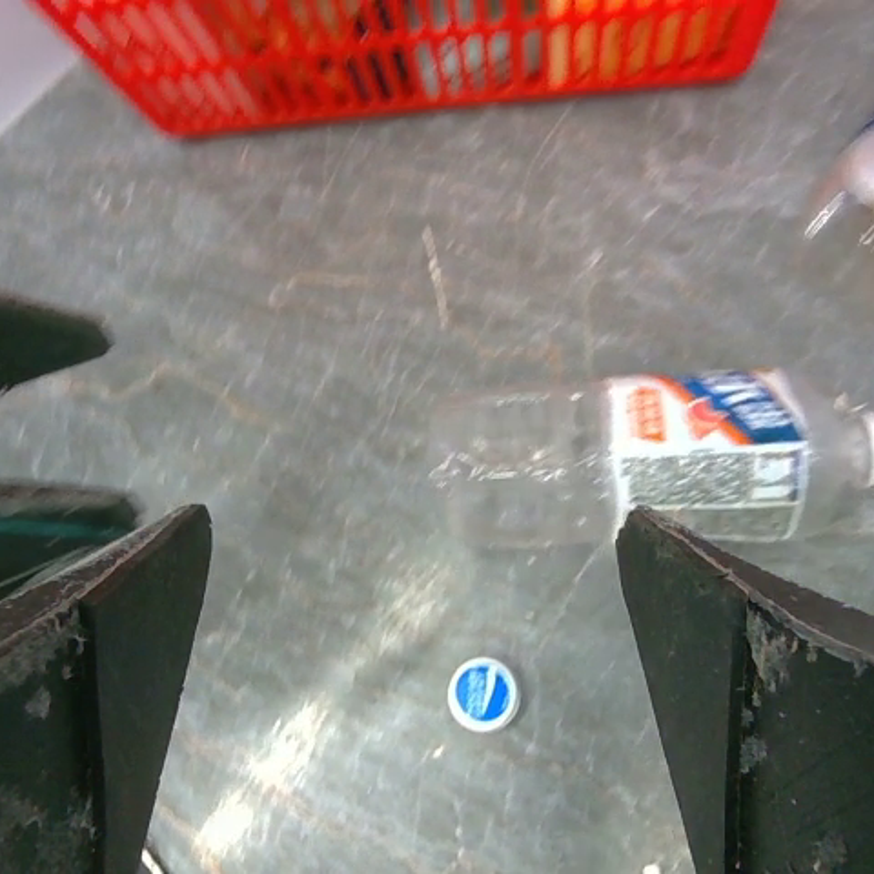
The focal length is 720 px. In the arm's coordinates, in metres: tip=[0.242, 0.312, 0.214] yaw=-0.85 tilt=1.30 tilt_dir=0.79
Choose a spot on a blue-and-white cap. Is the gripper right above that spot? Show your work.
Blue-and-white cap: pixel (485, 691)
Where the gripper would land: (514, 645)
Gap right in the picture ≈ -0.012 m
Gap up in the picture ≈ -0.021 m
Picture right, in the arm's axes = (cos(yaw), sin(yaw)) = (cos(-0.85), sin(-0.85)) = (0.660, -0.751)
Picture up, in the arm's axes = (-sin(yaw), cos(yaw)) = (0.751, 0.660)
Move = gap right × picture right + gap up × picture up = -0.012 × (0.660, -0.751) + (-0.021) × (0.751, 0.660) = (-0.024, -0.005) m
Target = tip + move = (0.242, 0.312) + (-0.024, -0.005) = (0.218, 0.307) m
Length of the move = √((-0.024)² + (-0.005)²) = 0.025 m
Lined up (within 0.02 m)? 0.025 ≥ 0.02, so no
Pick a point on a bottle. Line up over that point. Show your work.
Bottle: pixel (740, 454)
Where the gripper would land: (514, 645)
Gap right in the picture ≈ 0.096 m
Gap up in the picture ≈ 0.058 m
Picture right, in the arm's axes = (cos(yaw), sin(yaw)) = (cos(-0.85), sin(-0.85)) = (0.660, -0.751)
Picture up, in the arm's axes = (-sin(yaw), cos(yaw)) = (0.751, 0.660)
Move = gap right × picture right + gap up × picture up = 0.096 × (0.660, -0.751) + 0.058 × (0.751, 0.660) = (0.107, -0.034) m
Target = tip + move = (0.242, 0.312) + (0.107, -0.034) = (0.349, 0.278) m
Length of the move = √(0.107² + (-0.034)²) = 0.112 m
Already lined up (within 0.02 m)? 0.112 ≥ 0.02, so no
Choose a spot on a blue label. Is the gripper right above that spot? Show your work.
Blue label: pixel (731, 399)
Where the gripper would land: (514, 645)
Gap right in the picture ≈ 0.098 m
Gap up in the picture ≈ 0.083 m
Picture right, in the arm's axes = (cos(yaw), sin(yaw)) = (cos(-0.85), sin(-0.85)) = (0.660, -0.751)
Picture up, in the arm's axes = (-sin(yaw), cos(yaw)) = (0.751, 0.660)
Move = gap right × picture right + gap up × picture up = 0.098 × (0.660, -0.751) + 0.083 × (0.751, 0.660) = (0.127, -0.019) m
Target = tip + move = (0.242, 0.312) + (0.127, -0.019) = (0.369, 0.293) m
Length of the move = √(0.127² + (-0.019)²) = 0.128 m
Lined up (within 0.02 m)? 0.128 ≥ 0.02, so no
